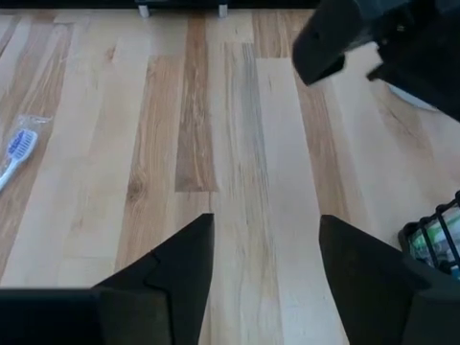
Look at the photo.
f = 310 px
Measured against the claw, the toothbrush @ (21, 147) lies left.
The toothbrush @ (21, 147) lies ahead of the gripper tips, along the gripper axis, by 18.3 cm.
